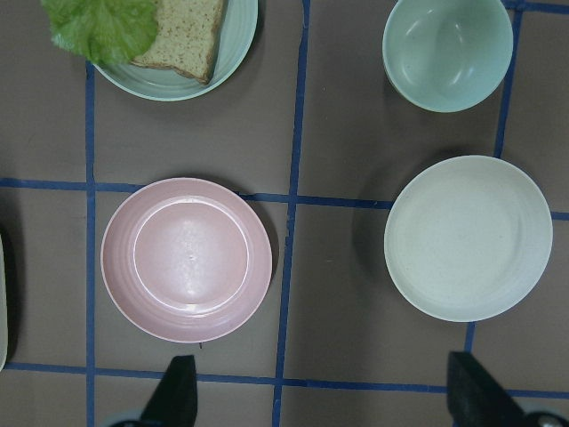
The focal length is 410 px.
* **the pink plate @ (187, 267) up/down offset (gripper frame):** Down: 47 mm.
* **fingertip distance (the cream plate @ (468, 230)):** 406 mm.
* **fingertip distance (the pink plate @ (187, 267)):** 378 mm.
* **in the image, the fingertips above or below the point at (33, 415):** Above.
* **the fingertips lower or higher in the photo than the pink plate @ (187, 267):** Lower.
